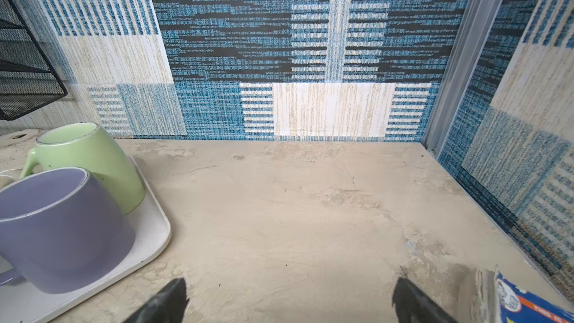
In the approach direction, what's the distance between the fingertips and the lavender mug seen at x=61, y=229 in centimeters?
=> 7.9 cm.
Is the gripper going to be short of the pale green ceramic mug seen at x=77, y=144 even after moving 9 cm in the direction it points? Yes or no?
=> Yes.
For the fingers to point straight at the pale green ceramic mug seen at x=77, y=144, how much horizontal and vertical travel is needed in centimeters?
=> Left: 23.9 cm / up: 0.8 cm.
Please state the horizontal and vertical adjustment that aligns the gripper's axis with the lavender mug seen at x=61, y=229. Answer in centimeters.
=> Left: 19.8 cm / down: 3.4 cm.
